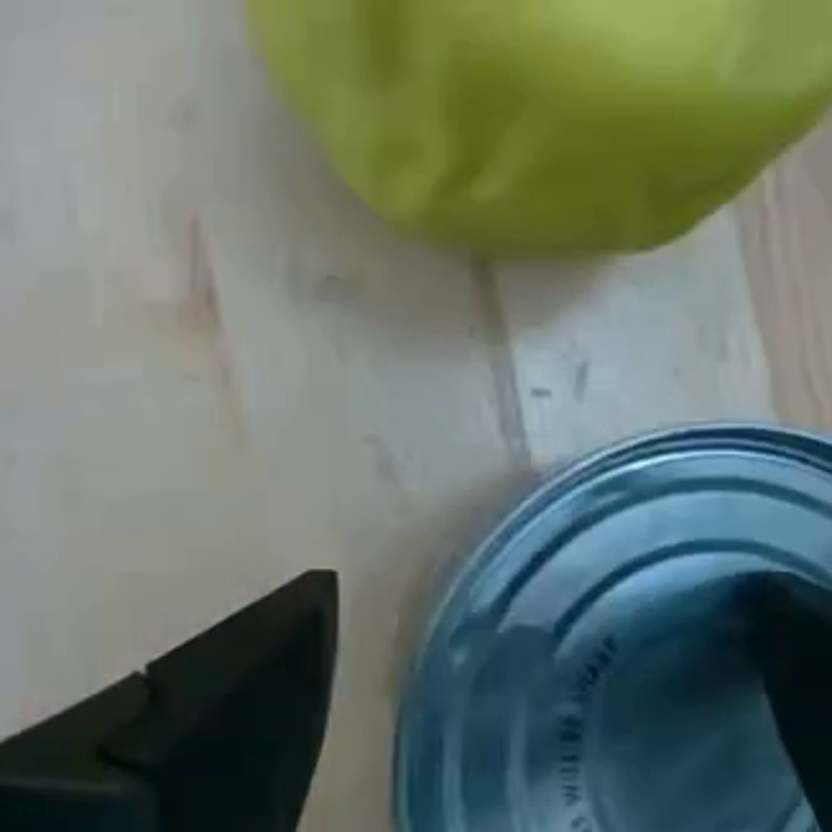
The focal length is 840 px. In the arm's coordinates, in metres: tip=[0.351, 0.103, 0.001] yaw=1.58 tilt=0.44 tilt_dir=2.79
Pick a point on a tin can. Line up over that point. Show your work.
Tin can: pixel (713, 669)
Going straight down, the gripper lands at: (552, 604)
Error right in the picture ≈ 0.021 m
Error up in the picture ≈ -0.008 m
Picture right, in the arm's axes = (cos(yaw), sin(yaw)) = (cos(1.58), sin(1.58)) = (-0.009, 1.000)
Picture up, in the arm's axes = (-sin(yaw), cos(yaw)) = (-1.000, -0.009)
Move = error right × picture right + error up × picture up = 0.021 × (-0.009, 1.000) + (-0.008) × (-1.000, -0.009) = (0.008, 0.021) m
Goal = tip + move = (0.351, 0.103) + (0.008, 0.021) = (0.359, 0.124) m
Length of the move = √(0.008² + 0.021²) = 0.022 m
Lined up before moving (within 0.02 m)? 0.022 ≥ 0.02, so no
